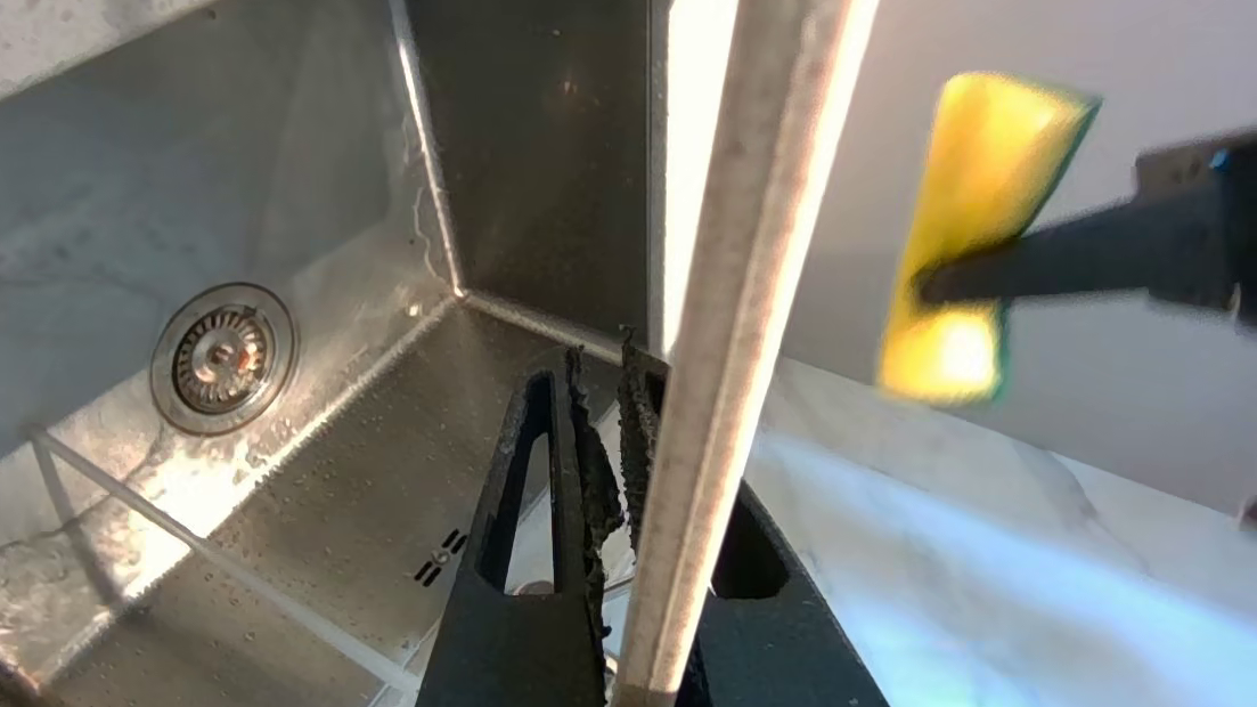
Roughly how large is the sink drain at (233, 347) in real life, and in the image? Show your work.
Actual size ≈ 11.3 cm
Opposite edges: (166, 416), (279, 302)
Apparent size = sqrt((279 - 166)^2 + (416 - 302)^2) = 161 px
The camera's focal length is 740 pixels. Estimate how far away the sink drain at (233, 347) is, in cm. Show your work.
Distance = focal length * actual size / apparent size = 740 * 11.3 / 161 = 51.9 cm
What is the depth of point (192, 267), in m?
0.478
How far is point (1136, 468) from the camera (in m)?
0.636
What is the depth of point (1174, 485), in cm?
62.3
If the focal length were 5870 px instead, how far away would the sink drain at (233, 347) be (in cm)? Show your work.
Distance = focal length * actual size / apparent size = 5870 * 11.3 / 161 = 412.0 cm
